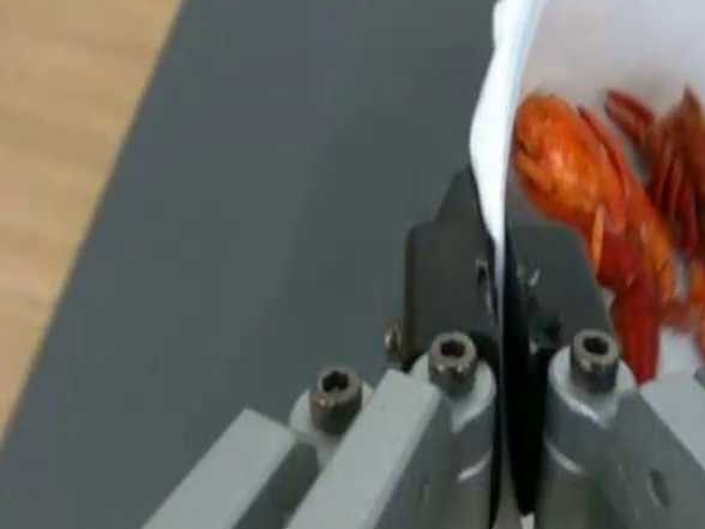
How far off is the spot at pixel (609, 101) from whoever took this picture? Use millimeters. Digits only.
205
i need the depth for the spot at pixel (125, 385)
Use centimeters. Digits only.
23.0
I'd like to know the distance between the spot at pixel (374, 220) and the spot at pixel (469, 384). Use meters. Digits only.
0.165
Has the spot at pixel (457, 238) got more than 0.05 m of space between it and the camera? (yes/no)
Yes.
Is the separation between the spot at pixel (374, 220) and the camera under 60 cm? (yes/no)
Yes.
